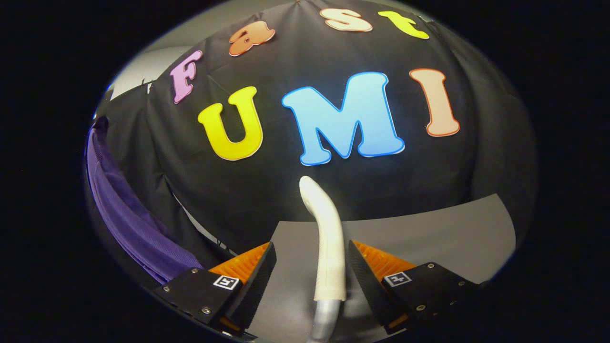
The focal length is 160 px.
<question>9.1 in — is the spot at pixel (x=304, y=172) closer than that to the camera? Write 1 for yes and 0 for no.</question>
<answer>0</answer>
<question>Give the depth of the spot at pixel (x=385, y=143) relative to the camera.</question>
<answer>42.8 cm.</answer>
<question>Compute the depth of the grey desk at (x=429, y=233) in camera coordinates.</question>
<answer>19.3 cm.</answer>
